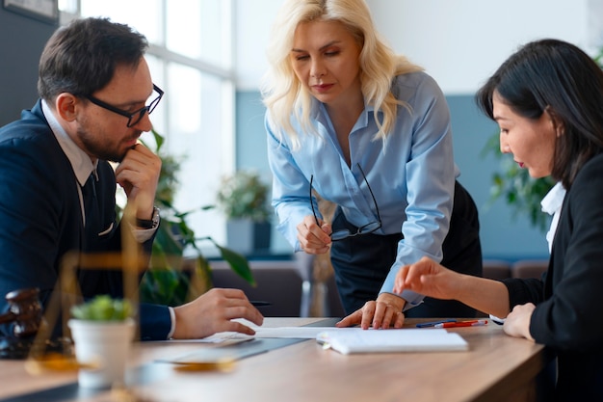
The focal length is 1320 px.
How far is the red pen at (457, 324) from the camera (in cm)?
235.8
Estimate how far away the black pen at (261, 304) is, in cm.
227.3
